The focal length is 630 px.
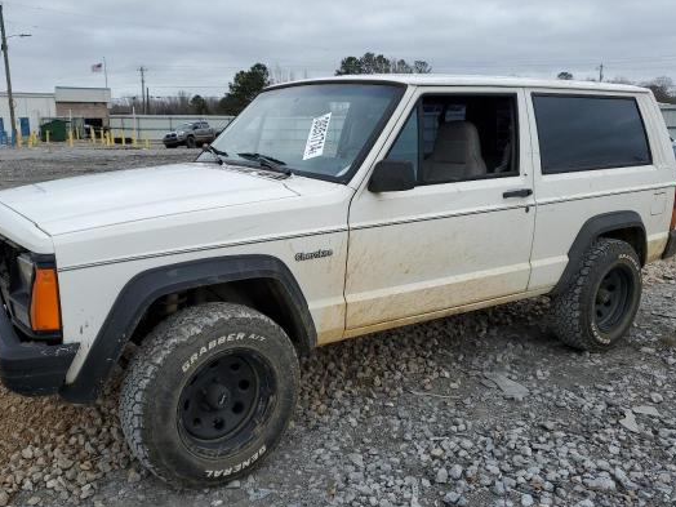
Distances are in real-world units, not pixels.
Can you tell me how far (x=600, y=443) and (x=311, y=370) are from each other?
1763 mm

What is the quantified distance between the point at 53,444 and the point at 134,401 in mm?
876

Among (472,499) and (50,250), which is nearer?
(50,250)

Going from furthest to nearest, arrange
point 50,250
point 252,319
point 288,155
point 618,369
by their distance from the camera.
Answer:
1. point 618,369
2. point 288,155
3. point 252,319
4. point 50,250

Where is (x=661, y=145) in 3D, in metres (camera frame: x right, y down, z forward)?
(2.44, -0.82, 4.85)

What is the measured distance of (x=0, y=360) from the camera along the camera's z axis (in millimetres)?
2563

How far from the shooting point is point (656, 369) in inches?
176

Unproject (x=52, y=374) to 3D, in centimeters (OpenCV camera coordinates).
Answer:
(-118, 50, 258)

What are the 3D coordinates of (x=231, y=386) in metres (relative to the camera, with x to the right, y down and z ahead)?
(-0.52, 0.65, 3.06)

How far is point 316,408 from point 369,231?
1.14 meters

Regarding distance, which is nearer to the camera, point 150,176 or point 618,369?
point 150,176

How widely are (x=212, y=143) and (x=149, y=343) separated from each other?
191 cm

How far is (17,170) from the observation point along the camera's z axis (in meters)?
18.8

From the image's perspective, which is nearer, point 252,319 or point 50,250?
point 50,250

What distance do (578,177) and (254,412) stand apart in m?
2.68

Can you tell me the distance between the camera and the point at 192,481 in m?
2.86

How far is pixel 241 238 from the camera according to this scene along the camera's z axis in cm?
290

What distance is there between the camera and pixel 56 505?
9.32 ft

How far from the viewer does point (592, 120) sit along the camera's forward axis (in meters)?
4.50

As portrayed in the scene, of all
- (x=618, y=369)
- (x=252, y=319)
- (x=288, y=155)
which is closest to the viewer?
(x=252, y=319)

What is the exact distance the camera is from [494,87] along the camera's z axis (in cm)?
397

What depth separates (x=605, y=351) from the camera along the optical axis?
470 cm

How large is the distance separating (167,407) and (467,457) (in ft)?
5.13
